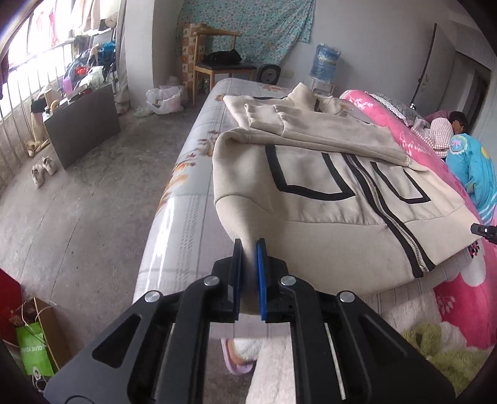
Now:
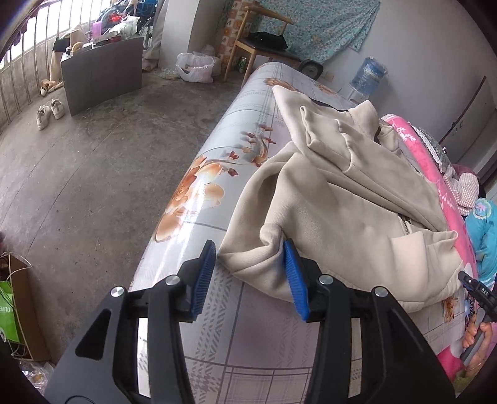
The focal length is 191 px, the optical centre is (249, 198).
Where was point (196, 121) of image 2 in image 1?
[176, 148]
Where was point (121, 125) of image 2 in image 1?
[111, 167]
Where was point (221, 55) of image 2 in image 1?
[185, 83]
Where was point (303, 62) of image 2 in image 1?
[260, 68]
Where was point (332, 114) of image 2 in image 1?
[272, 107]
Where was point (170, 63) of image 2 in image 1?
[141, 101]
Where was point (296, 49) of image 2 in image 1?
[251, 57]
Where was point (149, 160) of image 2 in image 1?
[143, 191]
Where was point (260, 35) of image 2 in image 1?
[213, 55]
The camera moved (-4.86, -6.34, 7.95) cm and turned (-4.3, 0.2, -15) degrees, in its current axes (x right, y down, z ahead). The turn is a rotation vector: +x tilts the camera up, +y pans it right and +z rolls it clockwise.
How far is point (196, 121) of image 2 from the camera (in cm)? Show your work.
Match in image 1: (176, 148)
Lens distortion: too large to triangulate
Depth ≈ 95.0 cm
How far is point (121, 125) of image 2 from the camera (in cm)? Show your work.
Match in image 1: (111, 167)
Lens distortion: too large to triangulate
Depth ≈ 77.8 cm
